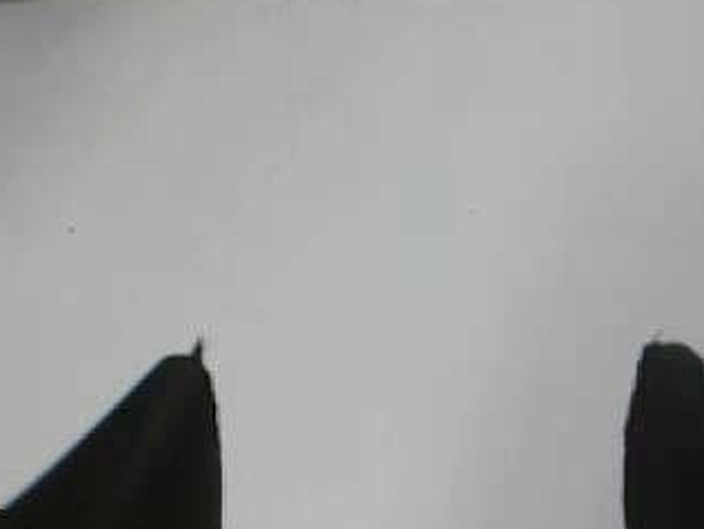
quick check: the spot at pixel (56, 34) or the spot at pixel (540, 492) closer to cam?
The spot at pixel (540, 492)

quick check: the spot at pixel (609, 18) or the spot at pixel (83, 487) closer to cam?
The spot at pixel (83, 487)

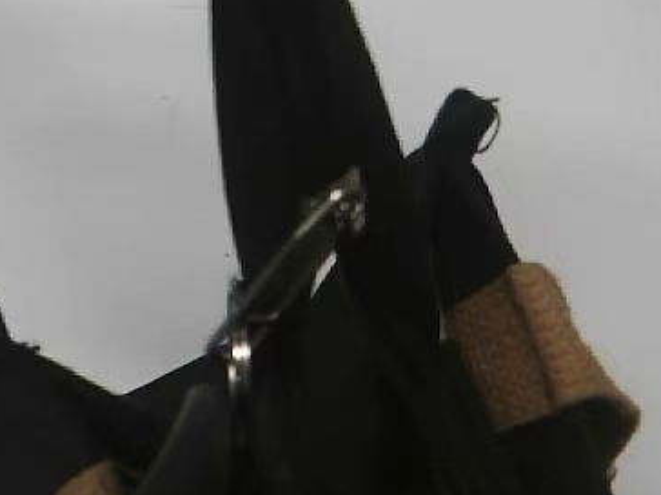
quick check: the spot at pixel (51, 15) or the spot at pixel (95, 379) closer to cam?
The spot at pixel (95, 379)

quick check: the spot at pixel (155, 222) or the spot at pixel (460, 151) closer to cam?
The spot at pixel (460, 151)

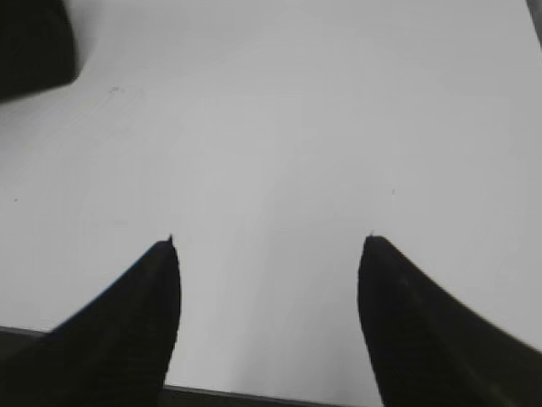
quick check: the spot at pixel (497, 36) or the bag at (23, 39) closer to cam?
The bag at (23, 39)

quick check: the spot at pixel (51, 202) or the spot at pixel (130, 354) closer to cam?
The spot at pixel (130, 354)

